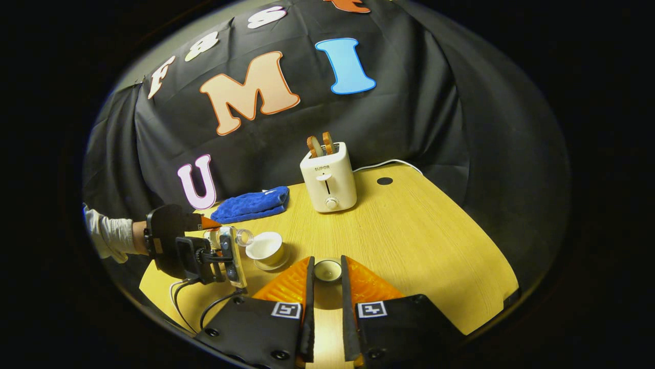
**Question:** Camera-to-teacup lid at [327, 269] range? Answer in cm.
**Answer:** 12.8

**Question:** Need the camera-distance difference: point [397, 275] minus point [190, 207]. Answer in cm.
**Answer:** -52.0

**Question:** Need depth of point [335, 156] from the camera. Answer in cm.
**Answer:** 40.4

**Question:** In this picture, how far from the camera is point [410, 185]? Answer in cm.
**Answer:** 48.4

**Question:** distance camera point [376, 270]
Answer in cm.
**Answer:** 25.2

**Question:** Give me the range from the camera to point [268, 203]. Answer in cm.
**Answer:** 53.6

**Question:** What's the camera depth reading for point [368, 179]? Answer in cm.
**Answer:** 60.7

